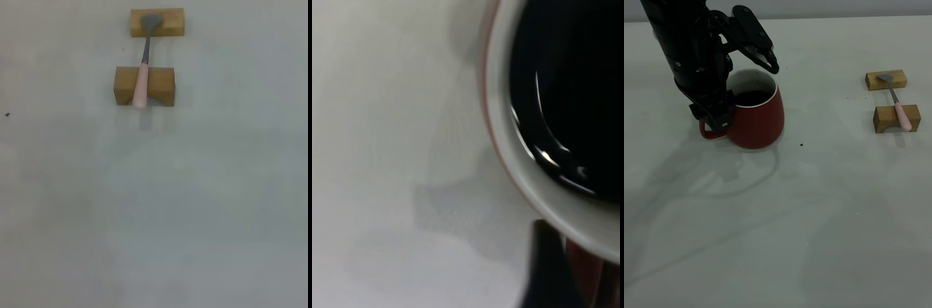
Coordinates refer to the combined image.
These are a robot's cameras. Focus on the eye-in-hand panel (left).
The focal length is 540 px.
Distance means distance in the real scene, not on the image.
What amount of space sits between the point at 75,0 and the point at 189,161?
0.840 ft

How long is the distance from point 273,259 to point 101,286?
15.5cm

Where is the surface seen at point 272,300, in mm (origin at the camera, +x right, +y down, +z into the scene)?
(102, 127, 458)

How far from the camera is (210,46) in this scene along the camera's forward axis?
60.7 centimetres

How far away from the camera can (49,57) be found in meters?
0.608

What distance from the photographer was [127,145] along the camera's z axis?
0.546m

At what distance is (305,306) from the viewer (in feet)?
1.490

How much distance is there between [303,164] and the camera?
0.524 metres

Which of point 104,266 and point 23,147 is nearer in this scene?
point 104,266

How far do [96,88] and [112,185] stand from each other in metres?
0.120

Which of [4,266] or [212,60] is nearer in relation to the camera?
[4,266]

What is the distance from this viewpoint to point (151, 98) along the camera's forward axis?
0.573m

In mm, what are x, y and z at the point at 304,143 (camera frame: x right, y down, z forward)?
(152, -11, 537)

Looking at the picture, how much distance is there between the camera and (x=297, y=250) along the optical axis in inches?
18.88

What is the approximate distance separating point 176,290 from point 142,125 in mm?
178

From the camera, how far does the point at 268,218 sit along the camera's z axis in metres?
0.497

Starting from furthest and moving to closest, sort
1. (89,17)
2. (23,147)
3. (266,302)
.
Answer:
(89,17), (23,147), (266,302)
